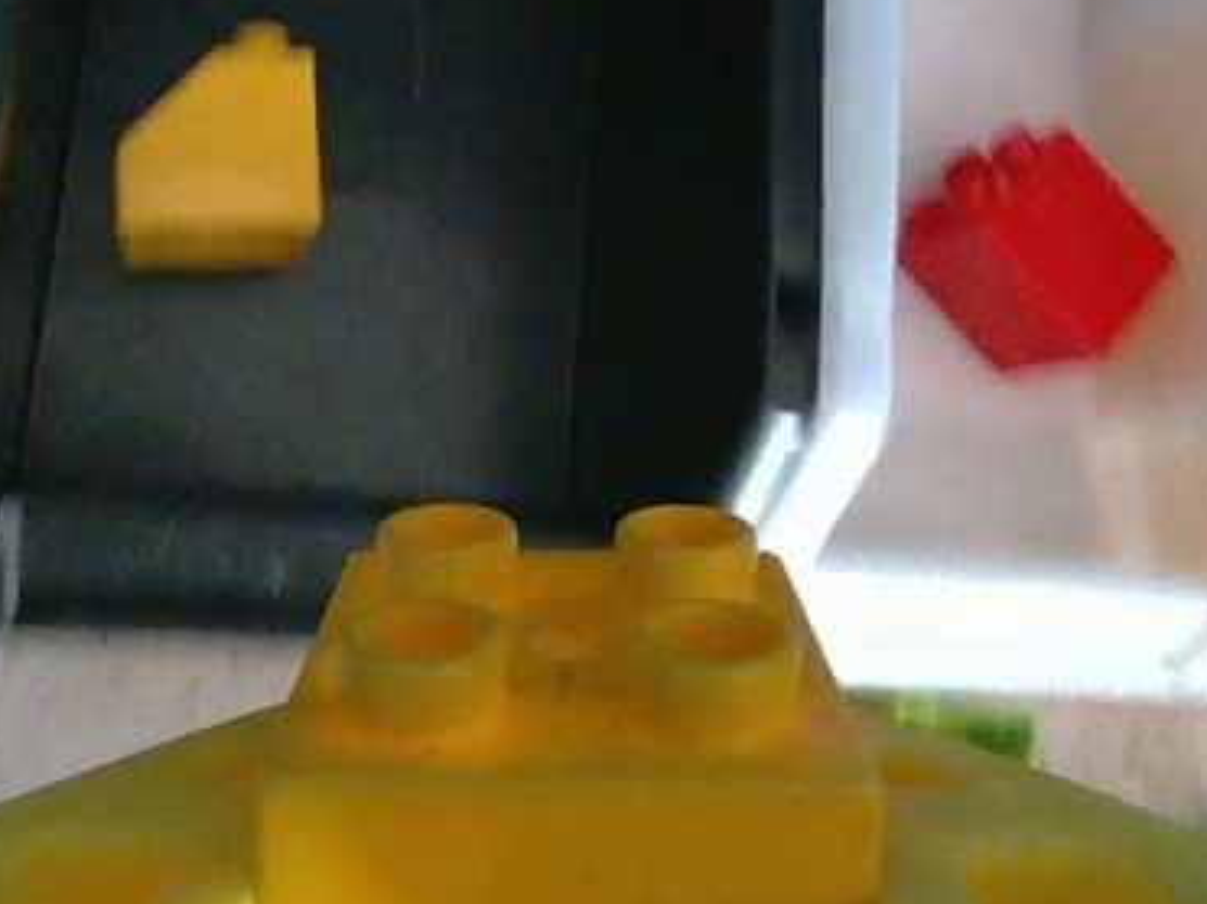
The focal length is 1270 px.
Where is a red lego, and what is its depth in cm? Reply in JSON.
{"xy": [1039, 242], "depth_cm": 24.8}
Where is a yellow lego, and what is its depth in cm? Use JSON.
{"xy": [567, 717], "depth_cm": 6.8}
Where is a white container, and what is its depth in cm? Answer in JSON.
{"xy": [1205, 118], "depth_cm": 26.2}
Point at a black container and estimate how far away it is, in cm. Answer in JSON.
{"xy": [486, 24], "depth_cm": 25.3}
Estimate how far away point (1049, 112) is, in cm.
29.5
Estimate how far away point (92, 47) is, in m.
0.228
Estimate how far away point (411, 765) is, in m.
0.063
